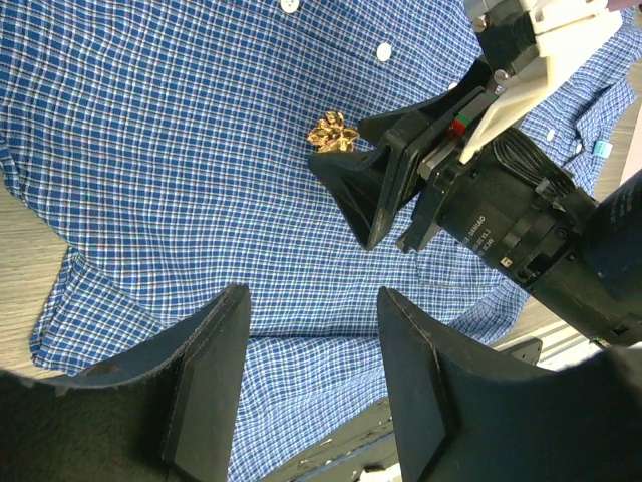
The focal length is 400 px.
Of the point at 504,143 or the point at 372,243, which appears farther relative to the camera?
the point at 372,243

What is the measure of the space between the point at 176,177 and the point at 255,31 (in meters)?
0.103

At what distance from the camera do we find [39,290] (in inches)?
8.66

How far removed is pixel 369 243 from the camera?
0.252m

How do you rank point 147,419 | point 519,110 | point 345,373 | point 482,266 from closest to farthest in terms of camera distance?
point 147,419 → point 519,110 → point 345,373 → point 482,266

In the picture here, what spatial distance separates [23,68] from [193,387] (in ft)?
0.612

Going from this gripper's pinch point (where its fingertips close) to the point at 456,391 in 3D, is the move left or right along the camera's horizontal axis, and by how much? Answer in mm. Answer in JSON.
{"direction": "right", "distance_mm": 26}

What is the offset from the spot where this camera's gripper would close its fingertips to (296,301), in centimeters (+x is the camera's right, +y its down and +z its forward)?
(-1.7, 2.9, 16.7)

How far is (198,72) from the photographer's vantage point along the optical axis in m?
0.230

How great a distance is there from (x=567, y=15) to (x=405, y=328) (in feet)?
0.403

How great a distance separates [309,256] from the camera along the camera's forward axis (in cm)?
31.4

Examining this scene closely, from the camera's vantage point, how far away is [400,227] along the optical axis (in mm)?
353

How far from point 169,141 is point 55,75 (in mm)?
62

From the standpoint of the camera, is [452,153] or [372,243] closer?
[452,153]

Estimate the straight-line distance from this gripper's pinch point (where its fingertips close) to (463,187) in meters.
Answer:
0.102

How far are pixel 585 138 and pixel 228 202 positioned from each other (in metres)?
0.466

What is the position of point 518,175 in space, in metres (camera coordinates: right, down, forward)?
(0.096, -0.033, 0.192)

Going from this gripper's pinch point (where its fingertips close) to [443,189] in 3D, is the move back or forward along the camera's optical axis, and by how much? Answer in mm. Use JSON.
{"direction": "forward", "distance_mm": 34}

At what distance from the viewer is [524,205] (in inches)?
7.47

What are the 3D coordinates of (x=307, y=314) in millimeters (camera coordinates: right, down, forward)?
(-12, 59, 327)

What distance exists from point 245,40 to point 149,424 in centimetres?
23.8

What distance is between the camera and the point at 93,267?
22.8 centimetres

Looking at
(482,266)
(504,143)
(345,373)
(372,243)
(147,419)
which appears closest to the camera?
(147,419)

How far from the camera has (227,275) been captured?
0.278m

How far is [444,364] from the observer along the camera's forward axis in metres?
0.073

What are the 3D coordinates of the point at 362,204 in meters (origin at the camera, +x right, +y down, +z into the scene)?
(0.026, -0.025, 0.249)

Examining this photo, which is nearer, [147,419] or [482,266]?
[147,419]
